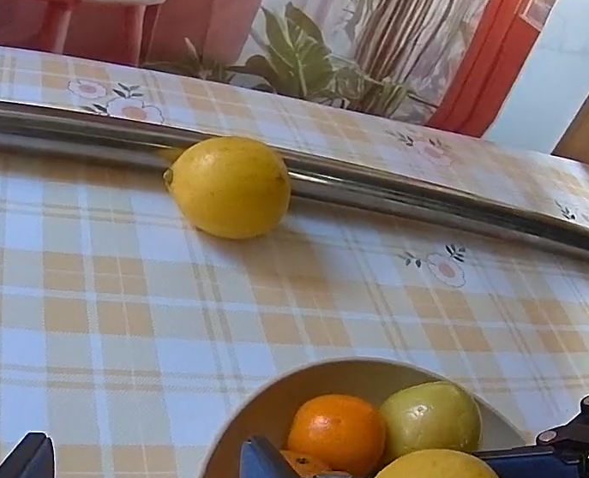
In this picture, how far from the camera is pixel (524, 81), in millimetres? Approximately 980 millimetres
Which is further into the scene, pixel (113, 324) or pixel (563, 350)? Pixel (563, 350)
How much distance separates the camera from pixel (336, 404), in millimetres? Approximately 249 millimetres
need distance pixel (113, 324) to pixel (336, 404)
I need it in millimetres. Approximately 105 millimetres
does pixel (169, 222) exceed 580 millimetres in distance from the camera
(yes/no) No
Which one is farther, camera-wise: pixel (79, 335) or pixel (303, 355)? Pixel (303, 355)
